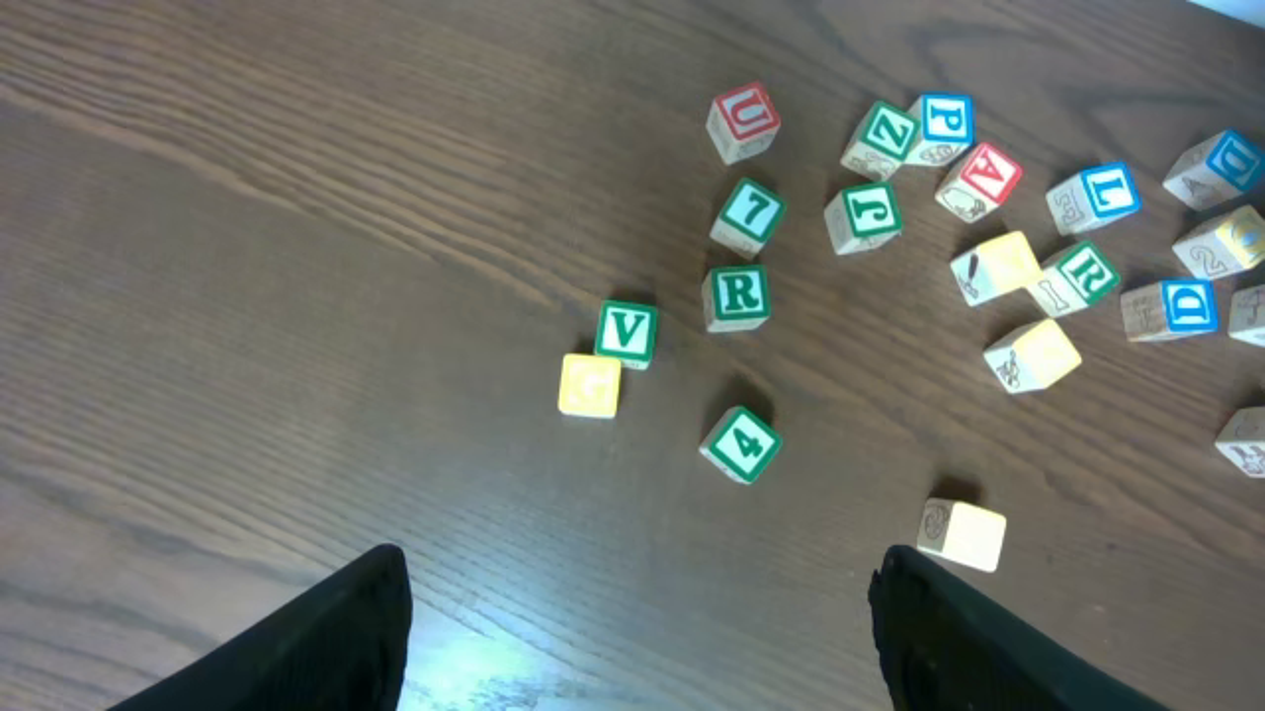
Operator: Does the width of the green-framed cube at (629,318) exceed 20mm? Write 1 for yes and 0 for no.
Robot: 1
Operator: distance from camera to the green-framed cube at (629,318), in mm?
Robot: 343
Operator: What would you say the width of the yellow-faced cube at (590,372) is, in mm?
Robot: 29
Operator: Give the depth of the yellow-faced cube at (590,372) relative to the camera. In mm, please.
Robot: 338
